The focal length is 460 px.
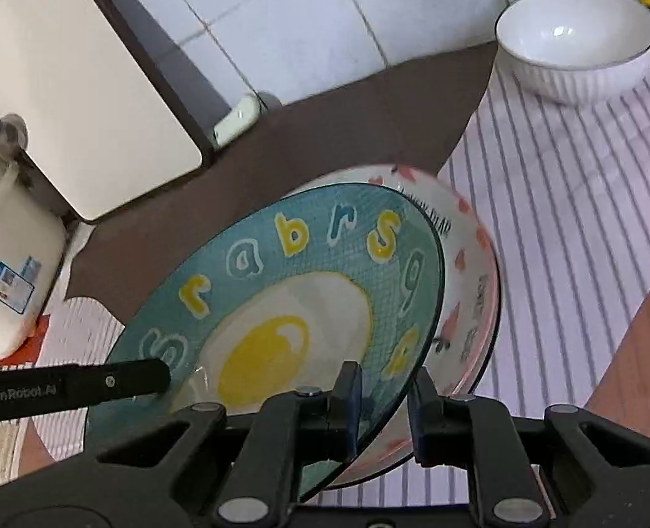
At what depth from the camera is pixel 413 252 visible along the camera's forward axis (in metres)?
0.18

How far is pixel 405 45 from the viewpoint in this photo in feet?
1.40

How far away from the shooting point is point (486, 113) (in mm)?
334

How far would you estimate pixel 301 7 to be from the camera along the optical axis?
1.340 feet

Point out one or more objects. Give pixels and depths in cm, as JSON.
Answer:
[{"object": "striped cloth", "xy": [605, 188], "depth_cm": 24.8}, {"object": "heart-patterned plate", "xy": [468, 269], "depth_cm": 22.3}]

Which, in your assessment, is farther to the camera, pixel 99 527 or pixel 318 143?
pixel 318 143

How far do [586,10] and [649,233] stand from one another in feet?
0.63

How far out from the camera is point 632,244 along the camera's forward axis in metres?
0.22

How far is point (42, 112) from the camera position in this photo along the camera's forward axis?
19.03 inches

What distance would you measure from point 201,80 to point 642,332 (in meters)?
0.49

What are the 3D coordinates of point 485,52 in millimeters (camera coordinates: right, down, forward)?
(143, -197, 382)

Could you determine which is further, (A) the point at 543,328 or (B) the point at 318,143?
(B) the point at 318,143

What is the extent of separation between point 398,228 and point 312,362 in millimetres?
68

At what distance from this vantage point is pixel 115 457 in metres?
0.07

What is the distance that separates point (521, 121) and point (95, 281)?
1.601 ft

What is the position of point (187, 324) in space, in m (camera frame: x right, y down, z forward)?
(-0.077, 0.033, 0.251)

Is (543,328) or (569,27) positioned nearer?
(543,328)

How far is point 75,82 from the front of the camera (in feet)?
1.46
